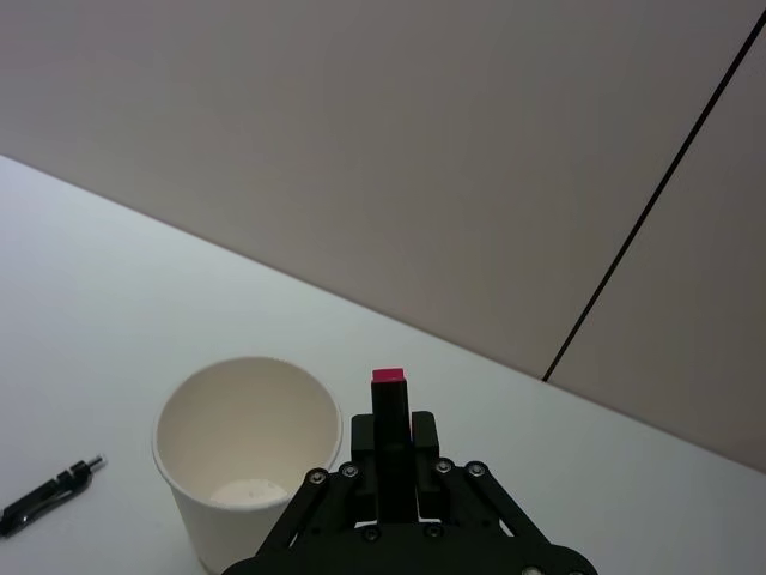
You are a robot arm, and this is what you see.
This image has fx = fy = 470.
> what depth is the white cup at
28.6 centimetres
